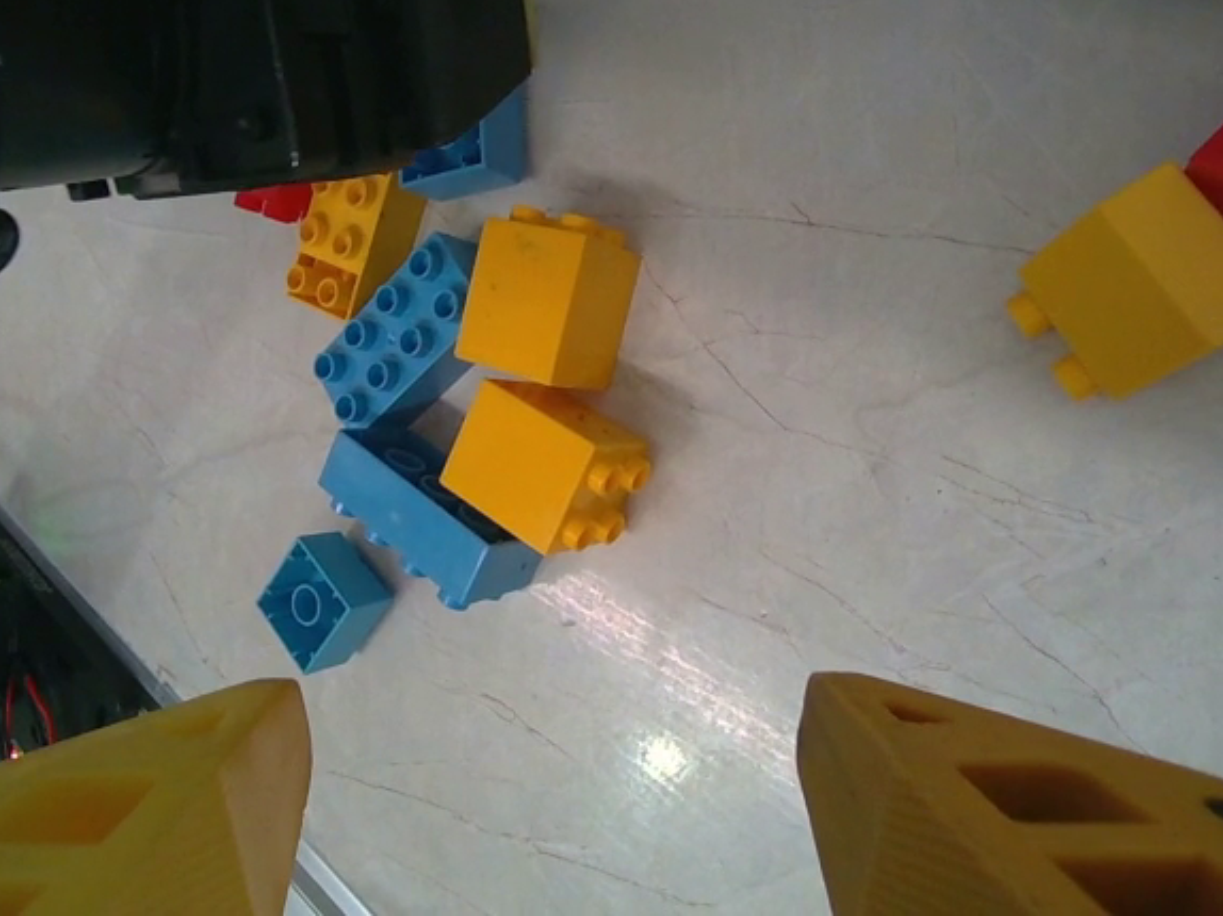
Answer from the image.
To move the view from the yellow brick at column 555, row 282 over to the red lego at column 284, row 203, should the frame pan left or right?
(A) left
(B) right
(A) left
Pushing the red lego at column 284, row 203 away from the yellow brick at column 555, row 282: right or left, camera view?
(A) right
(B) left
(B) left
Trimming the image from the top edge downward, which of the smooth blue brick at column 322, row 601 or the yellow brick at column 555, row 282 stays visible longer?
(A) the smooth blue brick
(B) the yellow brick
(A) the smooth blue brick
